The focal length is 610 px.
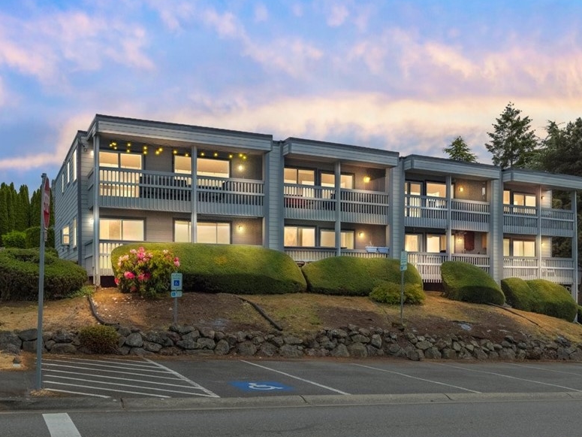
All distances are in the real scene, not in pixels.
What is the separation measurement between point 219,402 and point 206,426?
1986 millimetres

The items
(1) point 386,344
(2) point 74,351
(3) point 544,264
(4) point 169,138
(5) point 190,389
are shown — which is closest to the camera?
(5) point 190,389

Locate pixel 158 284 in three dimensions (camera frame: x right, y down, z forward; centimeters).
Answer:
(-444, 227, 2017)

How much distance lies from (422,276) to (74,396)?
2356cm

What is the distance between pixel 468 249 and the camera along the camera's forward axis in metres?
35.6

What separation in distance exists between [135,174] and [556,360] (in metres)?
18.3

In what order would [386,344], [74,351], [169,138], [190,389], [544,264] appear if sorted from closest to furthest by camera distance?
[190,389] → [74,351] → [386,344] → [169,138] → [544,264]

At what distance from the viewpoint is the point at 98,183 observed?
80.2 ft

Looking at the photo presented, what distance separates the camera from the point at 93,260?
24.1 m

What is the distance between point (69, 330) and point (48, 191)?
7.27 metres

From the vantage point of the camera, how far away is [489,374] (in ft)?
53.6

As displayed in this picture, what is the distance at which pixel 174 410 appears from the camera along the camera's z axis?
926 cm

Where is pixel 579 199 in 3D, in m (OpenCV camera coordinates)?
(20.47, -1.18, 43.21)

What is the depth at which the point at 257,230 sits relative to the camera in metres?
28.7

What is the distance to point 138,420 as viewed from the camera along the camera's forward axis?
8.16 m

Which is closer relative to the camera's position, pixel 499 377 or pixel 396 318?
pixel 499 377

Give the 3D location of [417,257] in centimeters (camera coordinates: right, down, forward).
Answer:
(645, 207, 3064)

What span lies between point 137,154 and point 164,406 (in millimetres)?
19283

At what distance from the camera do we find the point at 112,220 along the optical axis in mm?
25867

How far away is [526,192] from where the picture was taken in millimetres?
38347

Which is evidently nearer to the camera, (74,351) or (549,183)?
(74,351)

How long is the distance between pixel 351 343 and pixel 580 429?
10.9m

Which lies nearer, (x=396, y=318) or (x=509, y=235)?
(x=396, y=318)
